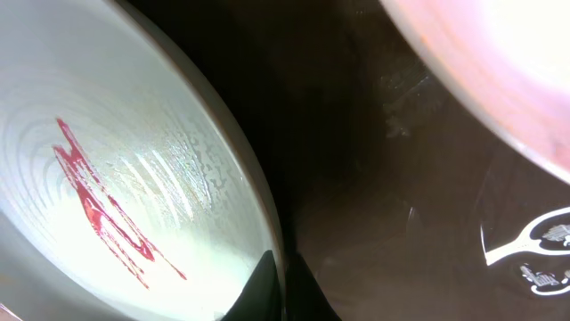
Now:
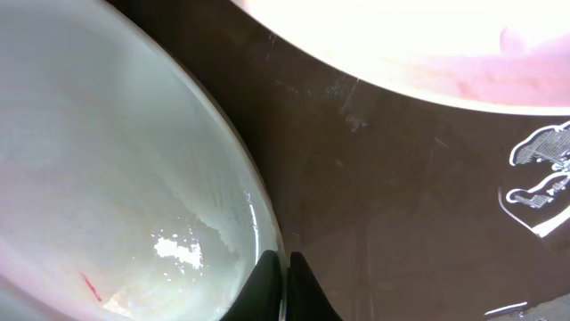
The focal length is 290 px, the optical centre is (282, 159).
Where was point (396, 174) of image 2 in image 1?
[415, 200]
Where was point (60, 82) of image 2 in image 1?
out of view
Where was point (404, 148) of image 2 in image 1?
[437, 177]
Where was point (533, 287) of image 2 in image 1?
out of view
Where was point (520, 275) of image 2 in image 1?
out of view
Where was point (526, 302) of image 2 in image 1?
out of view
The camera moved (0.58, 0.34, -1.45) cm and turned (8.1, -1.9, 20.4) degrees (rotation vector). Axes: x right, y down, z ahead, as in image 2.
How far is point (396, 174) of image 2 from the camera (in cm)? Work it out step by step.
Match in image 1: (415, 200)
Lens distortion: small
Corrected for the turn = (415, 200) rotated by (-8.1, 1.9, -20.4) degrees = (443, 190)
Shift in x = 443 - 396 = 47 px
Pixels from centre = 443 - 282 = 161 px
Depth = (focal length × move right - pixels from centre × move ahead) / shift = (290 × 0.58 - 161 × (-1.45)) / 47 = (168.2 - (-233.45)) / 47 = 401.65 / 47 = 8.5 cm
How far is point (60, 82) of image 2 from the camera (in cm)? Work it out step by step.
Match in image 1: out of view, so can't triangulate
Depth by eye ≈ 9.4 cm
